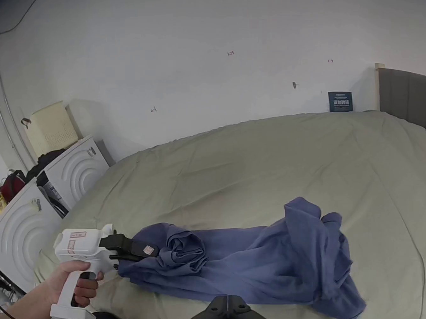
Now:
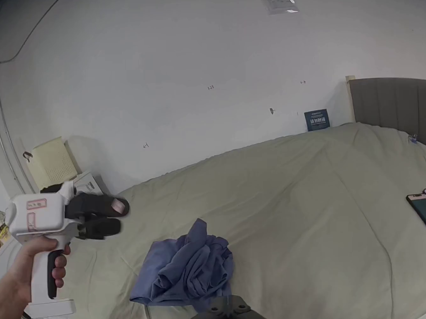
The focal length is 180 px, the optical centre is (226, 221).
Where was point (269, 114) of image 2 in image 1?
[290, 89]
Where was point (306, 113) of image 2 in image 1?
[330, 93]
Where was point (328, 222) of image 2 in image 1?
[366, 215]
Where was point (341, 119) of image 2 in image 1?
[365, 105]
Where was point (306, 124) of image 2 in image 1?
[328, 104]
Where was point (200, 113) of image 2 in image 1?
[216, 79]
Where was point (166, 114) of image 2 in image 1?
[179, 77]
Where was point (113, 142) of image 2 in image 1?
[118, 105]
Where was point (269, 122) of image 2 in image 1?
[290, 97]
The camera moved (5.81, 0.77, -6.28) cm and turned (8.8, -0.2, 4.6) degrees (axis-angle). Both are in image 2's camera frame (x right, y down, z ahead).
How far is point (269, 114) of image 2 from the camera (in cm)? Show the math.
Same point in image 1: (290, 89)
Lens distortion: too large to triangulate
Depth by eye ~ 106.3 cm
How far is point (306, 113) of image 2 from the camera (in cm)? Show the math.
Same point in image 1: (330, 93)
Lens distortion: too large to triangulate
Depth by eye ~ 102.3 cm
